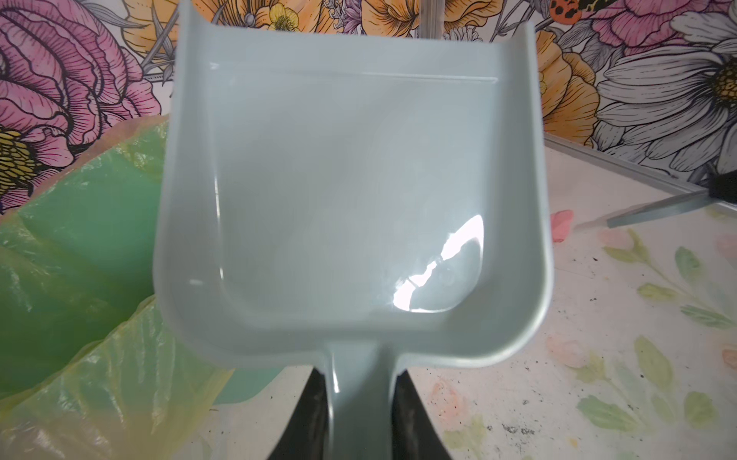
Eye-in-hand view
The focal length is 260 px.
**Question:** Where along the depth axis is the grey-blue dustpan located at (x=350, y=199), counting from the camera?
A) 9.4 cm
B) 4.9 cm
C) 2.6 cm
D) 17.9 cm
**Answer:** A) 9.4 cm

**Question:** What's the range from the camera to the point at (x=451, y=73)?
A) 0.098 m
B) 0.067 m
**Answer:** A) 0.098 m

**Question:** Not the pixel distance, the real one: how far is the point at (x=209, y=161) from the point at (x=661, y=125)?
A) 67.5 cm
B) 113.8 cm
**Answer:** A) 67.5 cm

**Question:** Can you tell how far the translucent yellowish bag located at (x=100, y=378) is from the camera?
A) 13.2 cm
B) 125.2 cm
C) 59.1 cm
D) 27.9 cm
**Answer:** A) 13.2 cm

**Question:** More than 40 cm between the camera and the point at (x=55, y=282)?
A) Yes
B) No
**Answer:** B) No

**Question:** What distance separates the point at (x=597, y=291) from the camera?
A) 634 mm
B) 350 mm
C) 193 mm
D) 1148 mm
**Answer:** B) 350 mm

